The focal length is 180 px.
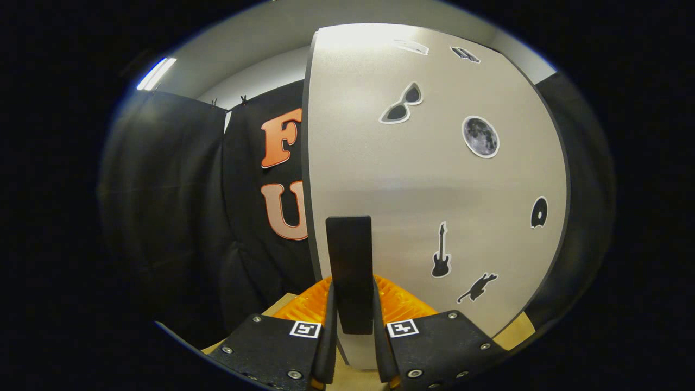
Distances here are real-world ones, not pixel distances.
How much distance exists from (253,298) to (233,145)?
1119mm

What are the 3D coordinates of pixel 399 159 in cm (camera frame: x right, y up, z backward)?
(4.1, 4.2, -14.3)

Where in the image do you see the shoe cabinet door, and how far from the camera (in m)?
[435, 178], 0.139 m

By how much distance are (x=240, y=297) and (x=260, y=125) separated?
1.195m

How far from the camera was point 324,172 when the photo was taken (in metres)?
0.156

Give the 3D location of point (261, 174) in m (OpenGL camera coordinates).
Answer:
(-0.474, 0.169, -0.840)

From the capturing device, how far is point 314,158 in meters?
0.156

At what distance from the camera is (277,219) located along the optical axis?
32.70 inches

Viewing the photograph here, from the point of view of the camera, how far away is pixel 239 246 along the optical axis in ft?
2.941

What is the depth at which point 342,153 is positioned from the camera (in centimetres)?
15.1

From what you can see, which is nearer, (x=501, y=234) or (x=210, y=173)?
(x=501, y=234)

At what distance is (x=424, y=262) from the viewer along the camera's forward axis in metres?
0.147

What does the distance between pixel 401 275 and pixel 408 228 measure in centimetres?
5.3

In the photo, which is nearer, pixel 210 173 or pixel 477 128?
pixel 477 128

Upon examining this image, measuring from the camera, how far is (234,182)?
886 mm

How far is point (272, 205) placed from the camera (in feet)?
2.734

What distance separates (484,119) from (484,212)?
0.106 metres

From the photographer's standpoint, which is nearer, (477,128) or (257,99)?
(477,128)

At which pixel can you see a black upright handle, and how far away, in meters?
(349, 271), 0.122 meters

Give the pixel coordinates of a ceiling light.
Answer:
[156, 73]
